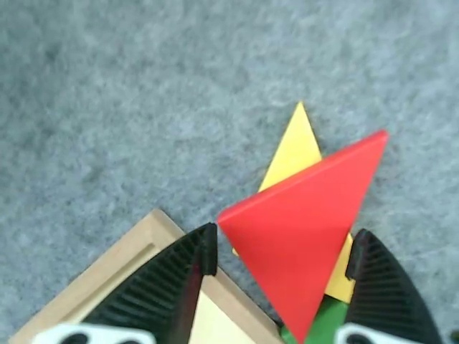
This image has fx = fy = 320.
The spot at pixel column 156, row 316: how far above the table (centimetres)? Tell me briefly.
Its height is 6.6cm.
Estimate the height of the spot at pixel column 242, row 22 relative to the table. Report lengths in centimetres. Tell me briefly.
Its height is 0.0cm.
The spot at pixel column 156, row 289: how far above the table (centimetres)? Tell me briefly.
Its height is 5.7cm.
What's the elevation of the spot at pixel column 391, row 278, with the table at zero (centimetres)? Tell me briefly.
Its height is 4.3cm.
